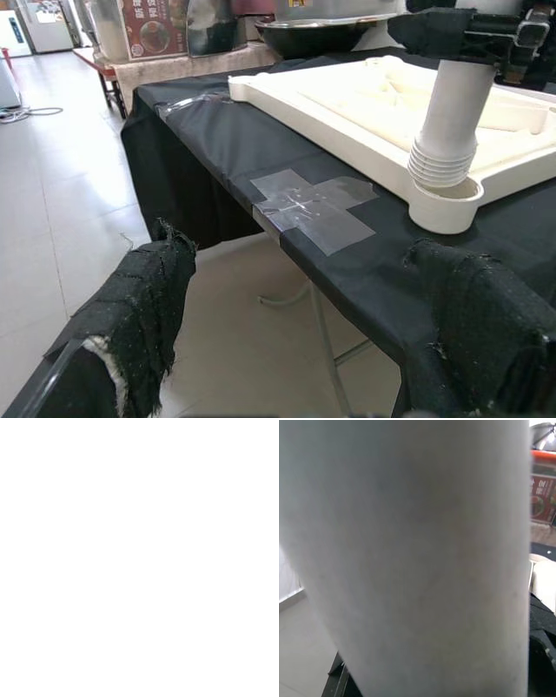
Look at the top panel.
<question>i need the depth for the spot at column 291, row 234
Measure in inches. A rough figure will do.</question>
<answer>Looks like 13 inches.</answer>
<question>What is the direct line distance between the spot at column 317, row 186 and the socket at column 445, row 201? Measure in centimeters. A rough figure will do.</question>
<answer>Estimated: 15 centimeters.</answer>
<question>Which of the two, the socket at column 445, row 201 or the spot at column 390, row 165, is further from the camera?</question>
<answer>The farther one is the spot at column 390, row 165.</answer>
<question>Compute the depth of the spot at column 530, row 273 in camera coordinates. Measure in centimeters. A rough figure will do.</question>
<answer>Its depth is about 28 centimeters.</answer>
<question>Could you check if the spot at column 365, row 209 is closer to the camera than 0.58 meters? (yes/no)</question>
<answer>yes</answer>
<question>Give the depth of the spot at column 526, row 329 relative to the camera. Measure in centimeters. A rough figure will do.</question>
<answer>Estimated at 6 centimeters.</answer>
